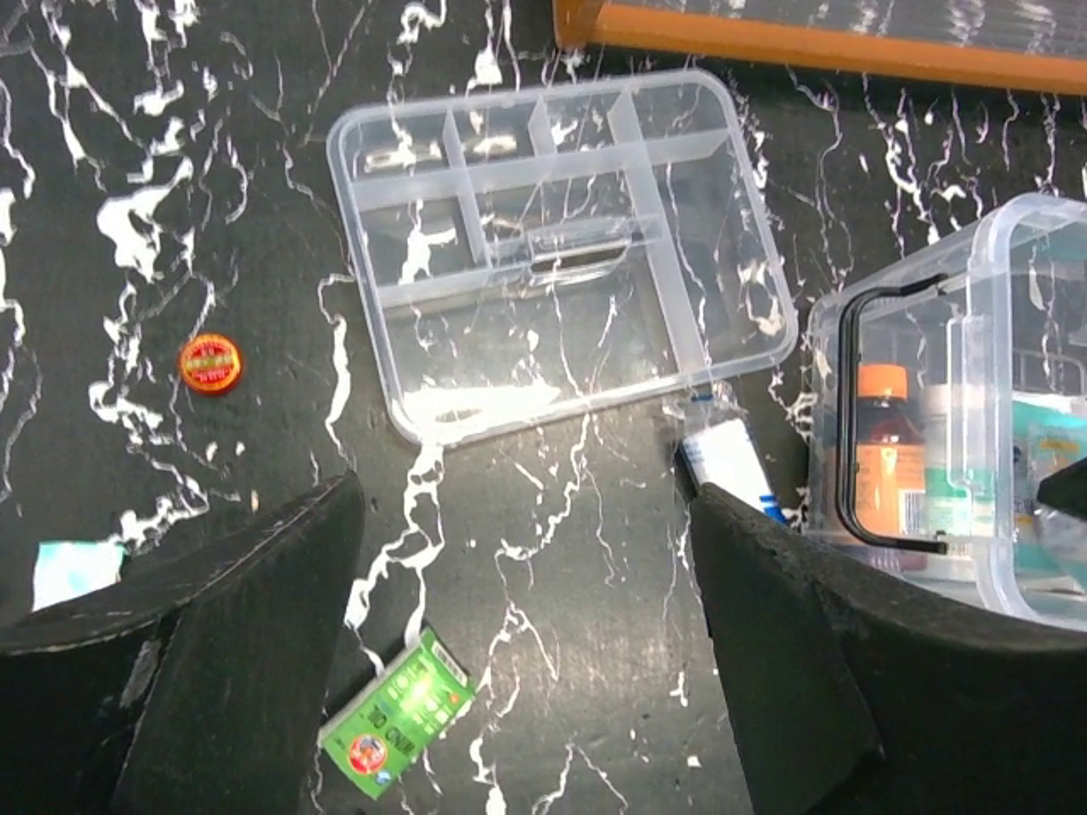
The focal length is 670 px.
narrower than 6 cm, the green wind oil carton?
Yes
is the small round orange tin thinner than 6 cm across
Yes
Straight-line distance, the green wind oil carton at (401, 712) to the small round orange tin at (209, 360)?
The distance from the green wind oil carton at (401, 712) to the small round orange tin at (209, 360) is 16.9 cm.
Tell me the distance from the viewpoint to the green wind oil carton.
The green wind oil carton sits 27.1 cm from the camera.
